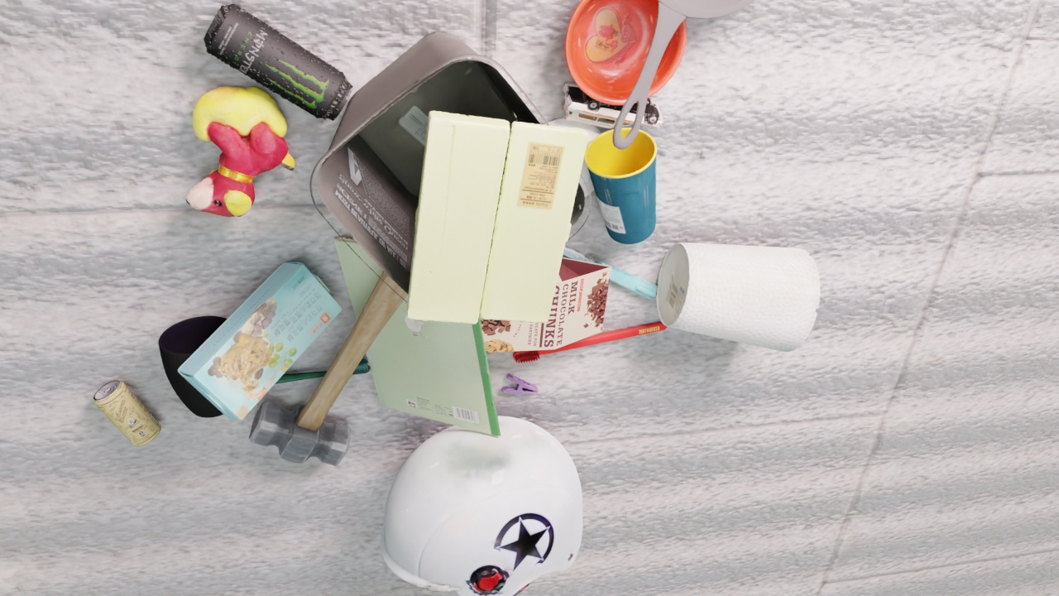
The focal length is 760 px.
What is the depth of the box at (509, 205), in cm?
64.7
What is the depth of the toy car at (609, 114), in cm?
84.1
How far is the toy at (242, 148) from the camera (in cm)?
78.0
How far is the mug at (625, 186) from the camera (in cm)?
86.2
